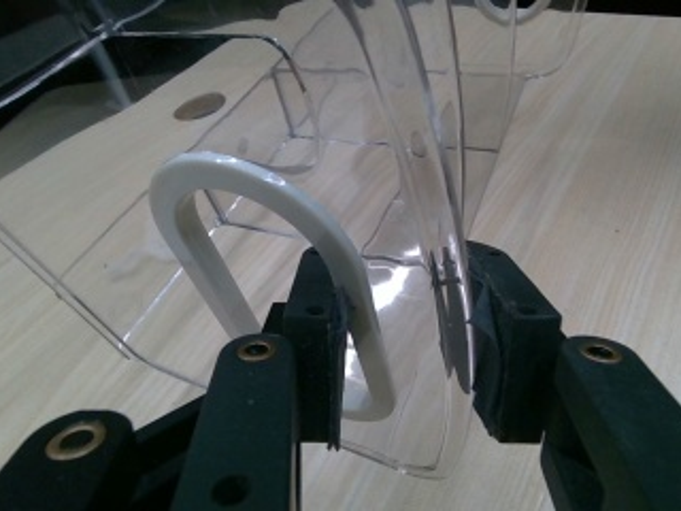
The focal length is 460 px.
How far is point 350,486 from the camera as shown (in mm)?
176

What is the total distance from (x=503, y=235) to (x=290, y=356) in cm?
20.2

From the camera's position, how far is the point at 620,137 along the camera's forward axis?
0.932 ft

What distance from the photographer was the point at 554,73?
1.153 ft

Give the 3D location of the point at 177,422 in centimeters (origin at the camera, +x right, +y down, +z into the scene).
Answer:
(-2.3, 2.4, 6.7)

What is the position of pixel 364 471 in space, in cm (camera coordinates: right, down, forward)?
(1.0, 8.4, 17.9)

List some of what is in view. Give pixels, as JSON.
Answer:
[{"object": "white loop handle", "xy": [233, 179]}]

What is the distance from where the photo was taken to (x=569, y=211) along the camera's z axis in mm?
249

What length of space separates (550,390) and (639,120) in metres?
0.292

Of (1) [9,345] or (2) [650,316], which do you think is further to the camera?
(1) [9,345]

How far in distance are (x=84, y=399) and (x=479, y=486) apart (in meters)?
0.185

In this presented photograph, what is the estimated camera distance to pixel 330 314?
0.261 ft

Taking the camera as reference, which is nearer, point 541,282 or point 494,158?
point 541,282

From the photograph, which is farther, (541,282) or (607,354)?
(541,282)

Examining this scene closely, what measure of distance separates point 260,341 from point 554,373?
0.159ft

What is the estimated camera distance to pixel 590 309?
8.11 inches

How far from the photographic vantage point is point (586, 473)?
0.212ft

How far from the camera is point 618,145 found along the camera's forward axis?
27.9 centimetres
